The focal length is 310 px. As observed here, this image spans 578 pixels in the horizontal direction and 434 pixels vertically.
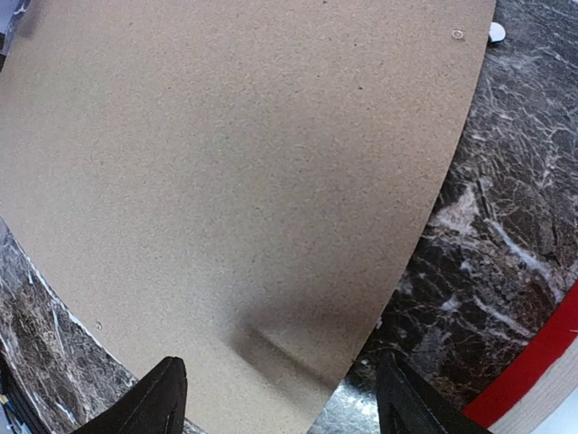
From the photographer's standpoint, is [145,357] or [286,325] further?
[145,357]

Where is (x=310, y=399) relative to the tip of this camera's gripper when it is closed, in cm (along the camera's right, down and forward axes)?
(1.1, 1.7, 1.0)

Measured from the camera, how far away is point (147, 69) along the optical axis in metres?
0.127

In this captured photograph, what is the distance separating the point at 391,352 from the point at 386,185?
0.182 feet

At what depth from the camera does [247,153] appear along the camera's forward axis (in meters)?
0.109

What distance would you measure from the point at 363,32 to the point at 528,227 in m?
0.086

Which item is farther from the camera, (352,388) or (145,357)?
(145,357)

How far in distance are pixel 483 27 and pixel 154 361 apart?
0.194 metres

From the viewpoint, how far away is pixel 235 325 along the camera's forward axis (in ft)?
0.370

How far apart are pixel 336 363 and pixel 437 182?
0.229 ft

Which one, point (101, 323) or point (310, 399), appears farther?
point (101, 323)

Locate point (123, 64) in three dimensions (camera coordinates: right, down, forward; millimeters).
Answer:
(-83, -80, 135)

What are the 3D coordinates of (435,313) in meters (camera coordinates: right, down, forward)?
(0.051, 0.031, 0.090)

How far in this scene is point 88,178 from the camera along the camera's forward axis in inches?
5.66

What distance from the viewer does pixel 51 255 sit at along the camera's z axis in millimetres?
159

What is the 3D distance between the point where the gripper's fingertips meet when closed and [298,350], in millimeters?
13

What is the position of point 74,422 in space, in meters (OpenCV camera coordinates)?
(-0.170, 0.169, 0.177)

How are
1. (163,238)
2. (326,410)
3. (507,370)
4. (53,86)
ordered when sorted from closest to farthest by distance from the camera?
(507,370) < (326,410) < (163,238) < (53,86)

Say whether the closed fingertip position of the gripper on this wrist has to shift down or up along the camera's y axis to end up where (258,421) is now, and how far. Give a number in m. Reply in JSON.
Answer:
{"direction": "down", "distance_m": 0.034}

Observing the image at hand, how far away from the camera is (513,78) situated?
0.077 meters

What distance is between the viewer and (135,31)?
13.2 cm

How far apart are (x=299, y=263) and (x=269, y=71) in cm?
7.0

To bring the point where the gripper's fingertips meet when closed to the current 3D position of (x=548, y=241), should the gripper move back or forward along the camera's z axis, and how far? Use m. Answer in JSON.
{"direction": "back", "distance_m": 0.019}

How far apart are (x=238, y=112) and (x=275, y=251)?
0.053m

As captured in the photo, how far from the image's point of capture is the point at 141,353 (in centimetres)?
13.2

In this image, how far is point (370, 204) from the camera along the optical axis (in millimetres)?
95

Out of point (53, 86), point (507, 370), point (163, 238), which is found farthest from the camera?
point (53, 86)
